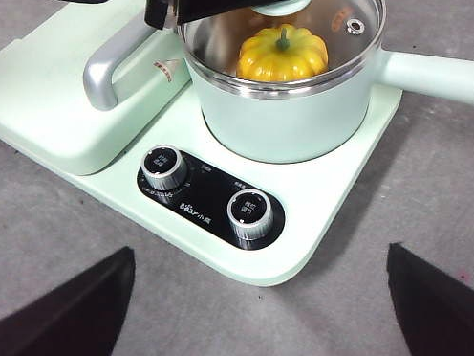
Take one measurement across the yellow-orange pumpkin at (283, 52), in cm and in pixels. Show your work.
True size ≈ 7.5 cm
Endpoints: (239, 52), (327, 52)
Apparent size = 327 - 239 = 88 px
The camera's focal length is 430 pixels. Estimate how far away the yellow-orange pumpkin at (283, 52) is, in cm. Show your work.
Distance from the camera = focal length × true size / apparent size = 430 × 7.5 / 88 = 36.6 cm
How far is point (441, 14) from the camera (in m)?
0.530
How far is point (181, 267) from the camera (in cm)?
37.2
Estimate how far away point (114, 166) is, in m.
0.372
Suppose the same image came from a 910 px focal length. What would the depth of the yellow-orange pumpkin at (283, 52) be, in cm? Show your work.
Distance from the camera = focal length × true size / apparent size = 910 × 7.5 / 88 = 77.6 cm
